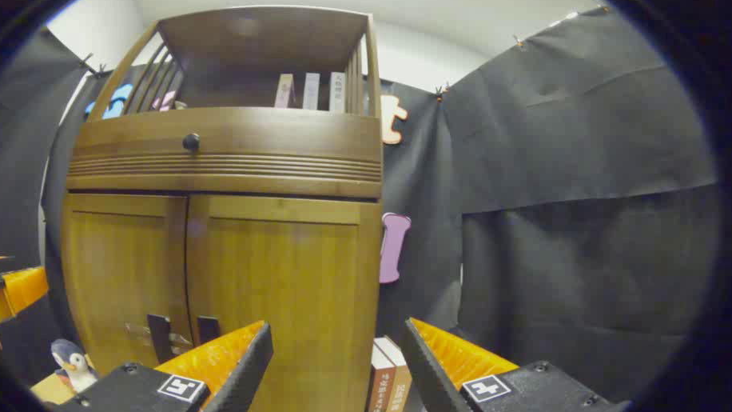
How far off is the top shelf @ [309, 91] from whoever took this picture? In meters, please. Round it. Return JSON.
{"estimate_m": 0.64}

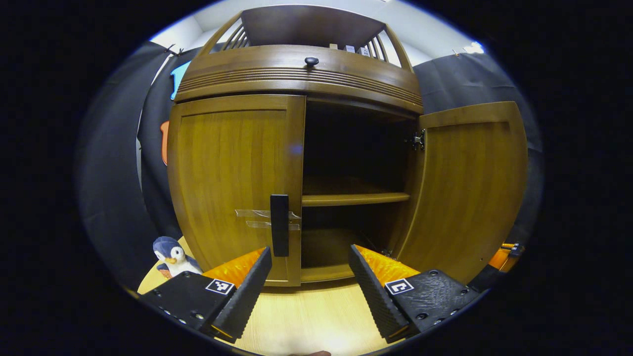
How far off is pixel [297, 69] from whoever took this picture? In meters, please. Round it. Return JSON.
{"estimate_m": 0.23}

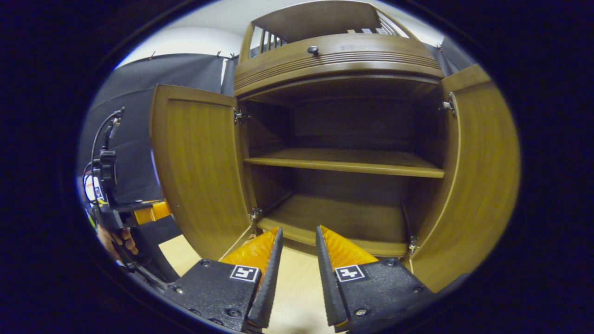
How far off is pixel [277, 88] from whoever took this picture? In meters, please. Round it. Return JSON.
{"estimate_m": 0.34}

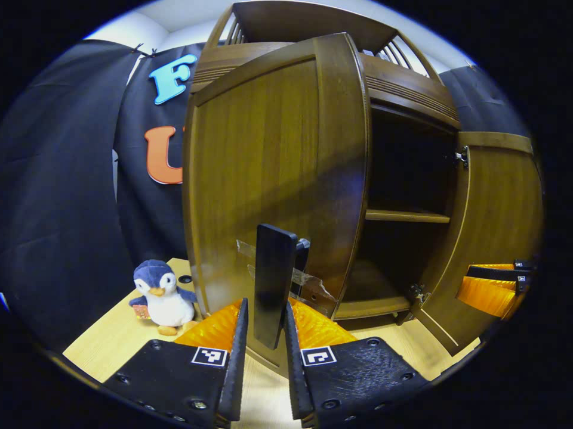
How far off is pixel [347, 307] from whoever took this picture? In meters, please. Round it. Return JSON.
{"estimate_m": 0.42}

